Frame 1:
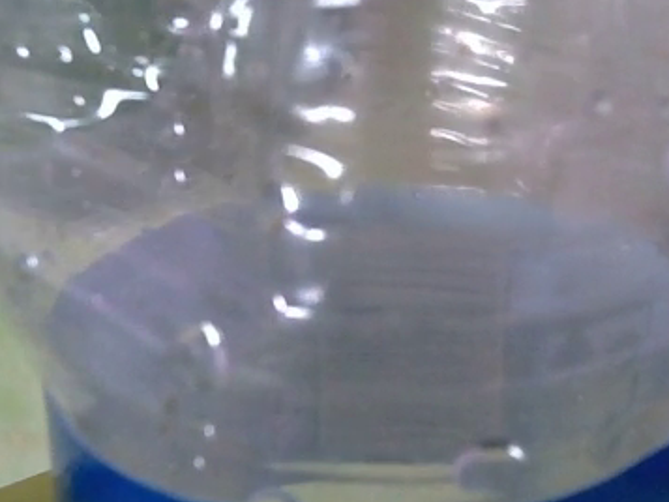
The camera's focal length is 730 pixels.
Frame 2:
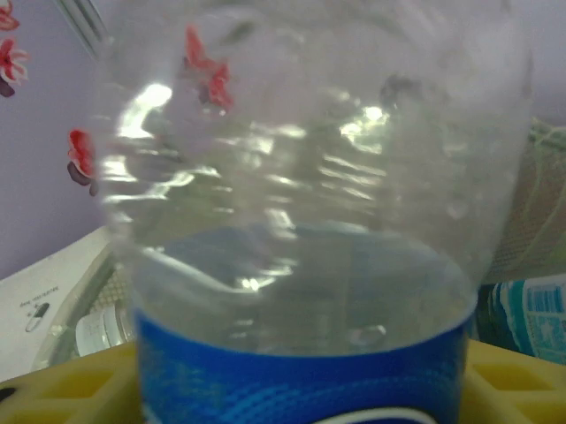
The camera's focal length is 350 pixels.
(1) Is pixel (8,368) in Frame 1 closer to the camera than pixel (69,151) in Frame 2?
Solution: yes
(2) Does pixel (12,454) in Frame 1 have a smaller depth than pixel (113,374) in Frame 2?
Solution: no
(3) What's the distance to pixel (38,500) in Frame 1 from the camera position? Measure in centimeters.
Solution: 7.7
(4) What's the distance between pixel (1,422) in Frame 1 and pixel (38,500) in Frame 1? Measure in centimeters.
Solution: 22.2
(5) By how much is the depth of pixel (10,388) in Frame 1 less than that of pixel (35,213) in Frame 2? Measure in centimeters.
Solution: 26.4
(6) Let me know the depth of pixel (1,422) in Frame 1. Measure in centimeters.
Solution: 27.6
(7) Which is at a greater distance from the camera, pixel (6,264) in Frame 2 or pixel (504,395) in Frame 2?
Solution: pixel (6,264) in Frame 2
